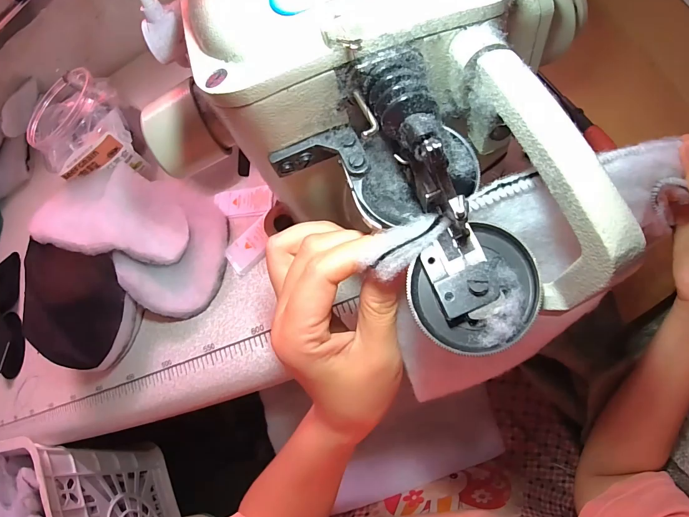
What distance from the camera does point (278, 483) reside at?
0.248 metres

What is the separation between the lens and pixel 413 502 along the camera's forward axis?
34.5cm

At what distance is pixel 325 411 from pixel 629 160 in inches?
8.37

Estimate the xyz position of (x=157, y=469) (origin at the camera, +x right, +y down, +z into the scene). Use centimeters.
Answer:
(-31.0, 34.5, 50.8)

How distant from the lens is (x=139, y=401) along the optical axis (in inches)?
12.65

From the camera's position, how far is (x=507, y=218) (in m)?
0.164

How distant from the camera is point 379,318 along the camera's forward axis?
179 mm

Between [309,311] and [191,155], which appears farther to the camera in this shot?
[191,155]

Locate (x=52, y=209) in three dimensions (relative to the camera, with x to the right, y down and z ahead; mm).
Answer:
(-293, -51, 301)

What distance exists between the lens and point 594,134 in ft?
0.941

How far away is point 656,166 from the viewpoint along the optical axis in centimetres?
15.6

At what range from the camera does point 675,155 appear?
155mm

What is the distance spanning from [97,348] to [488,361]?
12.79 inches

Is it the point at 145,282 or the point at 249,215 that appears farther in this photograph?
the point at 249,215

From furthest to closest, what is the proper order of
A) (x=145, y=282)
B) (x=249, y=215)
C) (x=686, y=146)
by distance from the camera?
(x=249, y=215) > (x=145, y=282) > (x=686, y=146)

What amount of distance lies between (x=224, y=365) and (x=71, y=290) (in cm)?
16.7

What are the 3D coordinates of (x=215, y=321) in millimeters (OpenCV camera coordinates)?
(-116, 57, 329)

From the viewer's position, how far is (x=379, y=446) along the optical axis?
39.7 cm

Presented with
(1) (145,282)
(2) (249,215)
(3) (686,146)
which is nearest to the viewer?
(3) (686,146)

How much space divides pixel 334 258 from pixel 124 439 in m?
0.549

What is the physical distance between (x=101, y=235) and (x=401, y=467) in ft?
1.283

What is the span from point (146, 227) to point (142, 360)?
129 millimetres
